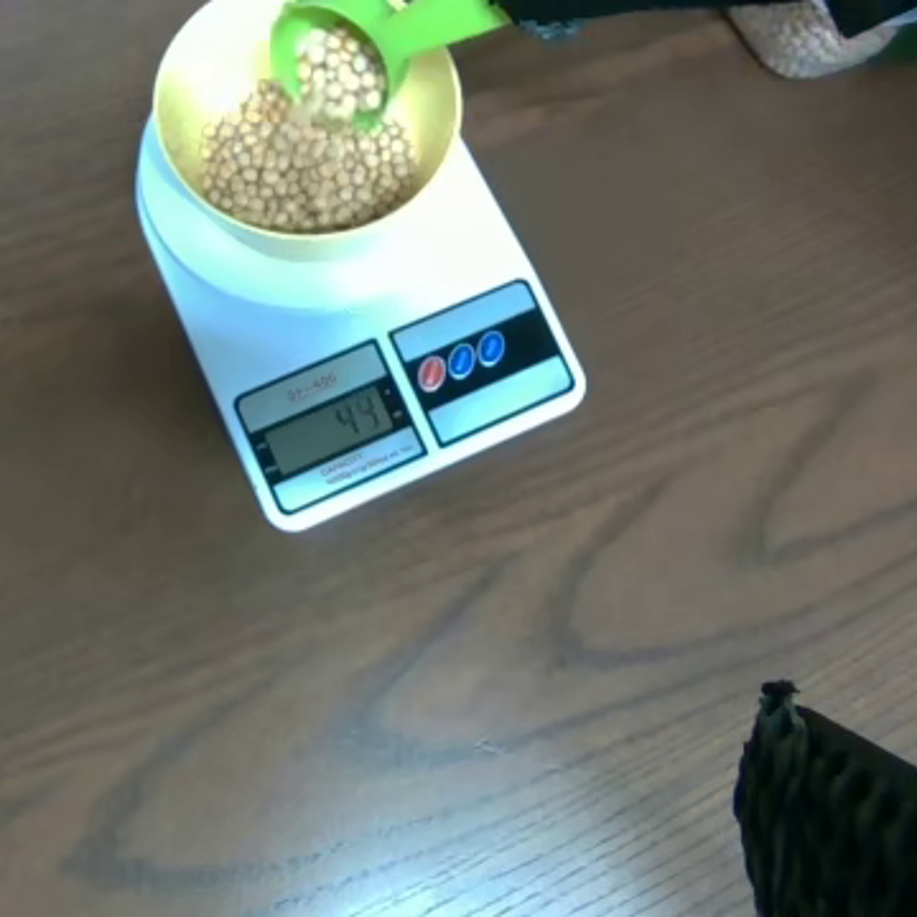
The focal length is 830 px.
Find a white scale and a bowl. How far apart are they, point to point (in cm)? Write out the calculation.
White scale: pixel (388, 360), depth ≈ 35.7 cm
Bowl: pixel (217, 62), depth ≈ 34.0 cm
Difference across the image ≈ 14.0 cm
Depth difference = 35.7 - 34.0 = 1.7 cm
Distance = √(difference across the image² + depth difference²) = √(14.0² + 1.7²) = 14.1 cm
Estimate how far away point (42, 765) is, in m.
0.333
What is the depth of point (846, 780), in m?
0.077
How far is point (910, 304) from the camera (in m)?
0.392
